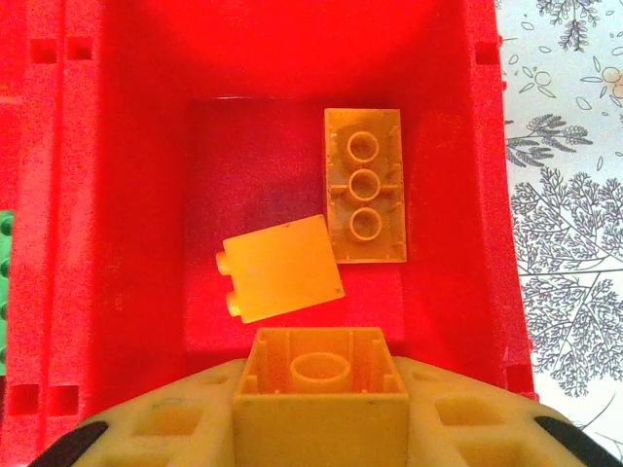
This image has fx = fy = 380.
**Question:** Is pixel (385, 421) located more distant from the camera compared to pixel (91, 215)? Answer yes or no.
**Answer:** no

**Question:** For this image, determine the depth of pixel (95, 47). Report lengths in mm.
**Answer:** 99mm

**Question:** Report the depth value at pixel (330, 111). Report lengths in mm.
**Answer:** 157mm

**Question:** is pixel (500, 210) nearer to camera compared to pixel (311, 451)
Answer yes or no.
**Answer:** no

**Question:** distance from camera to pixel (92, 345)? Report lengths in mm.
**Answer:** 92mm

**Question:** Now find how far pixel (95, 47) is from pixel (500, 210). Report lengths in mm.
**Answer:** 116mm

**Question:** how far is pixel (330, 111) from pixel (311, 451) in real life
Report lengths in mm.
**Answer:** 128mm

